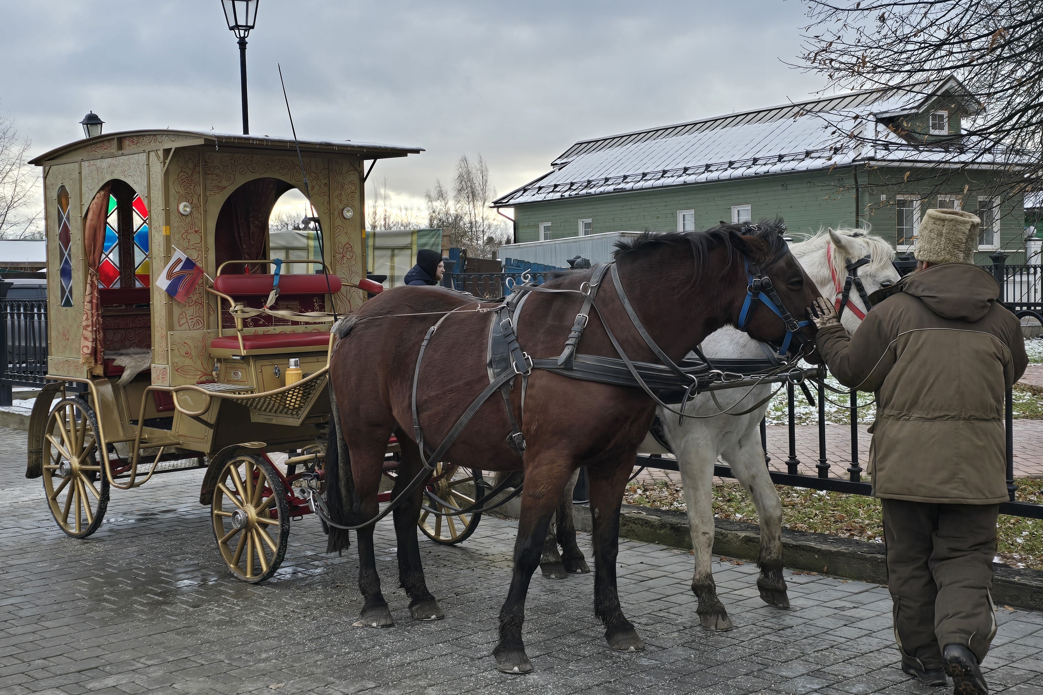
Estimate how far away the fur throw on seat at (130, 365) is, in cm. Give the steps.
Edge pixels: (104, 356), (151, 356)
Actual size: about 35.0 cm
Size in pixels = 151 - 104 = 47 px
Focal length: about 940 px
Distance from the camera = focal length * actual size / size in pixels = 940 * 35.0 / 47 = 700.0 cm
